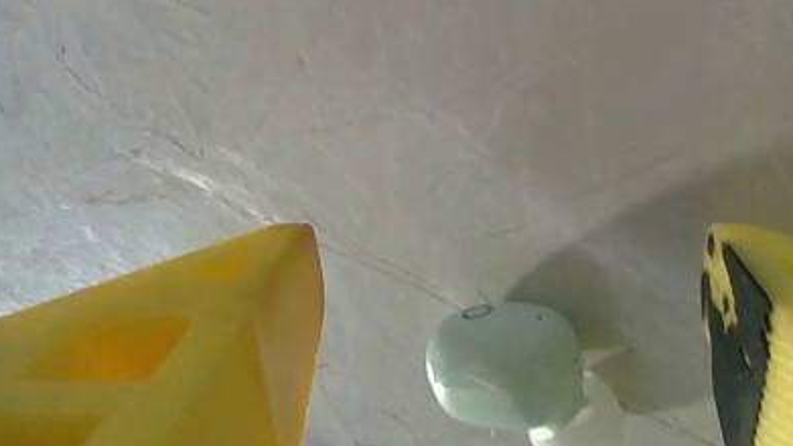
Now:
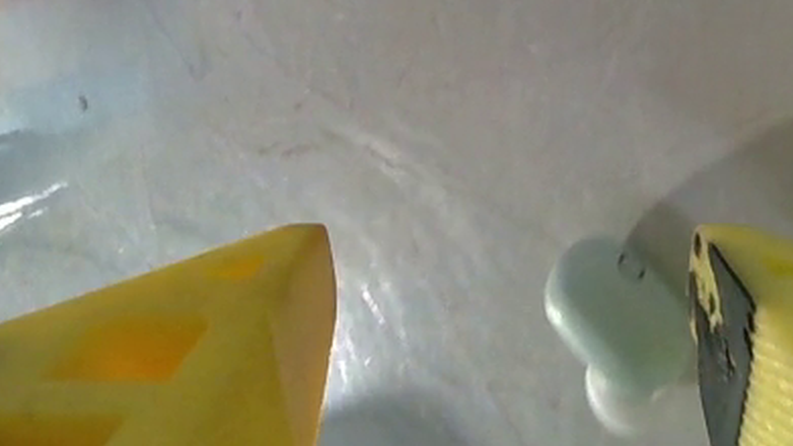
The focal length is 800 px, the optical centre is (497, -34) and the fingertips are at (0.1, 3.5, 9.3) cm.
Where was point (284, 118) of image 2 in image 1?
[119, 164]
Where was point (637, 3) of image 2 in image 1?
[526, 49]
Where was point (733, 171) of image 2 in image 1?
[621, 222]
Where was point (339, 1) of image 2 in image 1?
[187, 36]
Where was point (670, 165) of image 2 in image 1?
[557, 216]
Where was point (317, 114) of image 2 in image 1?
[159, 160]
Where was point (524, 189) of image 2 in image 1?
[400, 241]
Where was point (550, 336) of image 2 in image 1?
[426, 392]
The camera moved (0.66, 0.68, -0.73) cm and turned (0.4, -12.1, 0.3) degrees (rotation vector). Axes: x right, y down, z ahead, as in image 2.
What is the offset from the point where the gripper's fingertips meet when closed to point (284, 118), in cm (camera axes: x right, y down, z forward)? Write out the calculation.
Match in image 1: (119, 164)
Lens distortion: small
Without the rotation = (119, 164) rotated by (-0.4, 12.1, -0.3) degrees = (310, 157)
Shift in y = 157 - 118 = 39 px
Pixels from centre = 157 - (-34) = 191 px
Depth = (focal length * move down - pixels from centre * move ahead) / shift = (800 * 0.68 - 191 * (-0.73)) / 39 = (544 - (-139.43)) / 39 = 683.43 / 39 = 17.5 cm
Right of the camera = (x - centre x) * depth / focal length = (284 - 497) * 17.5 / 800 = -4.7 cm
Down from the camera = (y - centre y) * depth / focal length = (118 - (-34)) * 17.5 / 800 = 3.3 cm
From the fingertips = (right, down, depth) - fingertips = (-4.7, 3.3, 17.5) - (0.1, 3.5, 9.3) = (-4.8, -0.2, 8.2) cm
Between the fingers? no
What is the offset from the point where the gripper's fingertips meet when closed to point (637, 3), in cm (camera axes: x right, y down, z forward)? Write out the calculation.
Match in image 1: (526, 49)
Lens distortion: small
Without the rotation = (526, 49) rotated by (-0.4, 12.1, -0.3) degrees = (700, 57)
Shift in x = 700 - 637 = 63 px
Pixels from centre = 700 - 497 = 203 px
Depth = (focal length * move right - pixels from centre * move ahead) / shift = (800 * 0.66 - 203 * (-0.73)) / 63 = (528 - (-148.19)) / 63 = 676.19 / 63 = 10.7 cm
Right of the camera = (x - centre x) * depth / focal length = (637 - 497) * 10.7 / 800 = 1.9 cm
Down from the camera = (y - centre y) * depth / focal length = (3 - (-34)) * 10.7 / 800 = 0.5 cm
From the fingertips = (right, down, depth) - fingertips = (1.9, 0.5, 10.7) - (0.1, 3.5, 9.3) = (1.8, -3.0, 1.4) cm
Between the fingers? no
